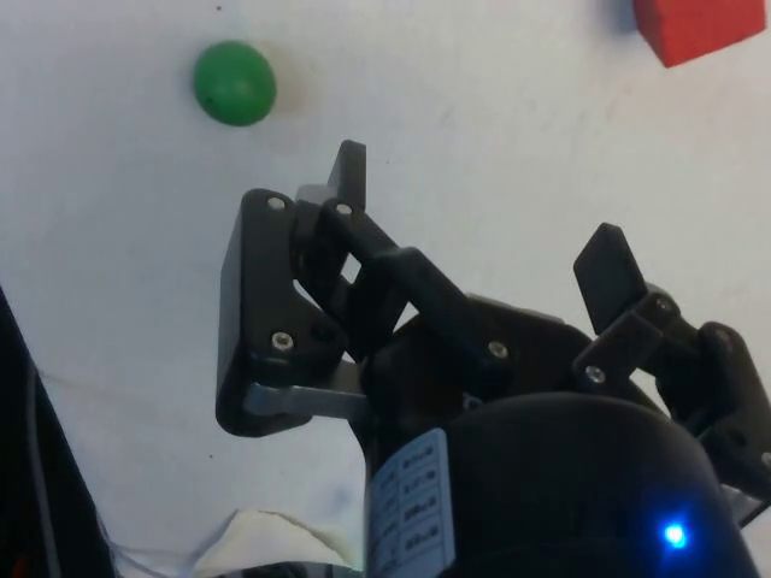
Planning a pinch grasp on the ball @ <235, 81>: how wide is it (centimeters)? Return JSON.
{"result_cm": 4.2}
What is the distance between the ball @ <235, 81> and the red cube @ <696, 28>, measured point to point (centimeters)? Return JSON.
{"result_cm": 22.9}
